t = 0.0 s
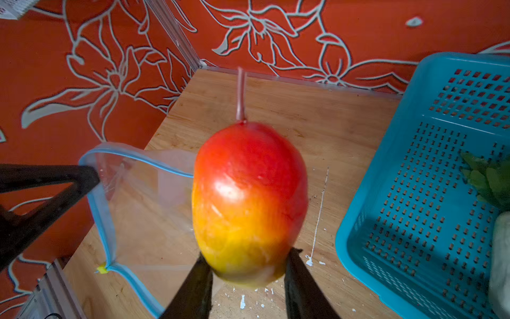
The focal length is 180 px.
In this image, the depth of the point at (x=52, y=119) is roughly 0.44 meters.
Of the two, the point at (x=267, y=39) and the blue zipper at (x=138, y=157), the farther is the point at (x=267, y=39).
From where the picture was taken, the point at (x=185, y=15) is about 0.54 meters away.
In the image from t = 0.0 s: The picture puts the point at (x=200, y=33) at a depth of 0.57 meters.
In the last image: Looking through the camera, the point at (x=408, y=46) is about 0.33 meters away.
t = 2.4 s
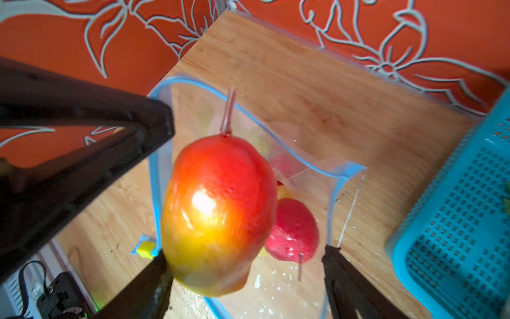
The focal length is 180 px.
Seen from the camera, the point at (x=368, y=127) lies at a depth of 0.38 meters.
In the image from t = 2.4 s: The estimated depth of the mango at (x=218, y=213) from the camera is 0.07 meters.
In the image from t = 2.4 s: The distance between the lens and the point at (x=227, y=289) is 0.08 meters.
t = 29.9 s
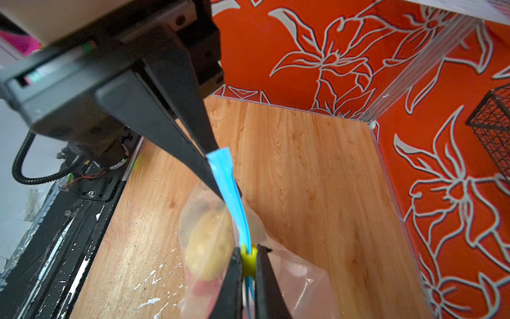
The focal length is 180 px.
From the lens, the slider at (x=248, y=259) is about 0.09 meters away.
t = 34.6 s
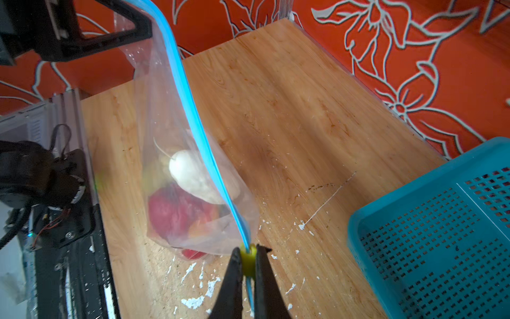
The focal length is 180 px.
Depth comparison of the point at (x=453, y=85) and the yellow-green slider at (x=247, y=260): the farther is the point at (x=453, y=85).
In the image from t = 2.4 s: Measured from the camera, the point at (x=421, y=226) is 0.22 meters away.
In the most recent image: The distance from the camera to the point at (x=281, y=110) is 0.48 meters.
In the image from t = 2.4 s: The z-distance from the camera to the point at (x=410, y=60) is 0.37 meters.
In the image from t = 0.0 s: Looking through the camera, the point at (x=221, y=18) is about 0.48 meters away.
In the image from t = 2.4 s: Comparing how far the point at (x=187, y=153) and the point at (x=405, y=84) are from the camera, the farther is the point at (x=405, y=84).
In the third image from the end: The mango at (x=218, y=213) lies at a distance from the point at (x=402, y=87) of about 0.51 meters.
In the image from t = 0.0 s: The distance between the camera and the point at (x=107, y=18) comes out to 0.47 meters.
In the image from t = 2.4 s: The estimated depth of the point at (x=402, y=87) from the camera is 0.40 meters.
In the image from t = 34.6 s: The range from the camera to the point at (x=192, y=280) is 0.32 meters.
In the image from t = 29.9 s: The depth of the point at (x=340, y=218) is 0.46 meters.
